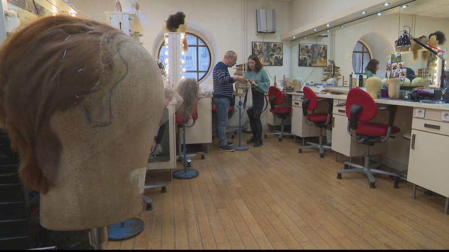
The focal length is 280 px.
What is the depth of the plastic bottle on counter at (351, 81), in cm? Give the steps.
Edges: (351, 73), (351, 89)
Physical size: about 23.1 cm
Size in the image = 89 - 73 = 16 px
Depth = focal length * physical size / size in the image = 280 * 23.1 / 16 = 404.2 cm
